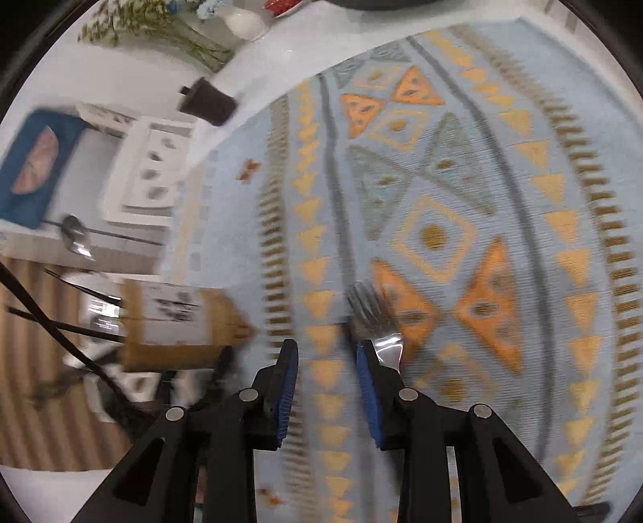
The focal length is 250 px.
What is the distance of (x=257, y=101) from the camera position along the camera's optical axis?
1.035 ft

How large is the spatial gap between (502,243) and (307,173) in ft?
0.56

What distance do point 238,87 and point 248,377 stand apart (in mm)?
547

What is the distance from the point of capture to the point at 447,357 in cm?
13.4

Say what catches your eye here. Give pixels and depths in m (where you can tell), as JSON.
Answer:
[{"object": "cloth", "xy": [522, 200], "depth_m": 0.111}, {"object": "table", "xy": [225, 177], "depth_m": 0.317}, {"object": "dark cup", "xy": [207, 100], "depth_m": 0.308}, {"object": "fork", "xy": [373, 322], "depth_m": 0.166}, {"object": "white vase", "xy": [245, 22]}]

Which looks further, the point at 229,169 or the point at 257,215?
the point at 229,169

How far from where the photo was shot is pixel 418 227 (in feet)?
0.50

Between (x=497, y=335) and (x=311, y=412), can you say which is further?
(x=311, y=412)

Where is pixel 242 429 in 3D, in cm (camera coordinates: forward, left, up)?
(6.3, 2.4, -4.4)

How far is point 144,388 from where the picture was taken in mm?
457

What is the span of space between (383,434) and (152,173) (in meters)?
0.69

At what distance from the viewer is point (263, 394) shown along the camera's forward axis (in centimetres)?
8.1

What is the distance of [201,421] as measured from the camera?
67 millimetres

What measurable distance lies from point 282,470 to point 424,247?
243mm

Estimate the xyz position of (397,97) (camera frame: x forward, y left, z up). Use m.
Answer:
(0.176, -0.070, 0.176)

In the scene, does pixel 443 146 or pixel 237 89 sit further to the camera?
pixel 237 89

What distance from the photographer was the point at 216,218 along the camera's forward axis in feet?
1.00

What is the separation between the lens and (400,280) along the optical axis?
15.8 centimetres
